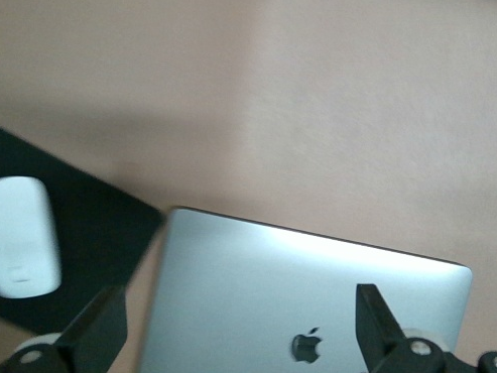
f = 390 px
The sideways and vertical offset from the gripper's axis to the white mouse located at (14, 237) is 8.4 inches left and 1.4 inches down.
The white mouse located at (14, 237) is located 10.9 inches from the end effector's fingertips.
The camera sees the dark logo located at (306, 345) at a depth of 15.0 inches.
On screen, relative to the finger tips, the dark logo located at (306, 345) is lower.
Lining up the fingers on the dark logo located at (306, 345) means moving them 1.9 inches right and 6.0 inches down.
